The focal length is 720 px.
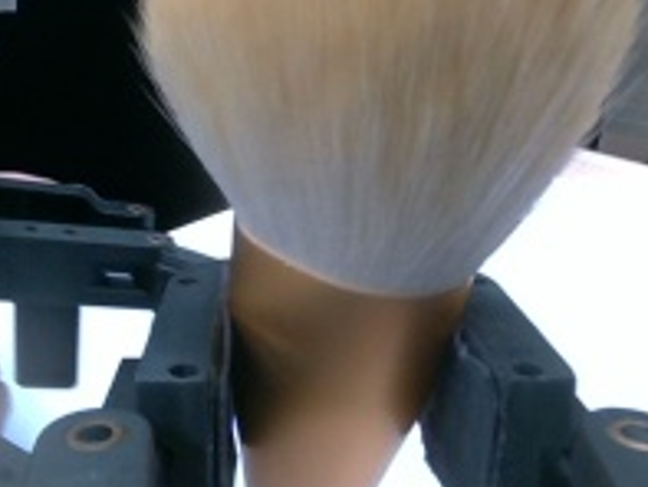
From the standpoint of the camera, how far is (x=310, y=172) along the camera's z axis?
68mm

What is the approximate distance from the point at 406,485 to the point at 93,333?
0.220 meters

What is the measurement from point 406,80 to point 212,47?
0.058ft

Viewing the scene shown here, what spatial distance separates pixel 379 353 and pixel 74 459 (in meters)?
0.035

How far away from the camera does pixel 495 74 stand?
0.202ft

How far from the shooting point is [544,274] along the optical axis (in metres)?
0.409

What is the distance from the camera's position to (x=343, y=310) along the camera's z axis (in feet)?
0.252

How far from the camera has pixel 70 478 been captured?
5.8cm

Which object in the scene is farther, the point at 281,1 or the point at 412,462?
the point at 412,462

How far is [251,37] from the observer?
0.062 meters

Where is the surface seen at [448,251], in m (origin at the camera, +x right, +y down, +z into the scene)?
(0.012, 0.001, 0.073)

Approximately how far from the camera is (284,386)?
0.278 ft

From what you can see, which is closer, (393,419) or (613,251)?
(393,419)

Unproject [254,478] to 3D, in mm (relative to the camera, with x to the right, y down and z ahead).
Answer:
(-10, 33, 98)

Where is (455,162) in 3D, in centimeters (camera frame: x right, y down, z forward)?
(1.2, -0.7, 6.6)

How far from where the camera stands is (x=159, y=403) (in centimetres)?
7.0

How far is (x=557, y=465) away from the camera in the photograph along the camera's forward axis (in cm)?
7.4

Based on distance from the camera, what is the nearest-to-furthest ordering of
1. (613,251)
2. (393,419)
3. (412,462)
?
(393,419) < (412,462) < (613,251)

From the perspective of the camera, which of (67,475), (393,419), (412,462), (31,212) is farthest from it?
(412,462)

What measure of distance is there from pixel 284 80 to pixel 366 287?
24mm

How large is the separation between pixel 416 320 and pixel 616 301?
0.330 meters

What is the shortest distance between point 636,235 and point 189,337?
40.6 centimetres

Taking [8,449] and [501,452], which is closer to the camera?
[501,452]
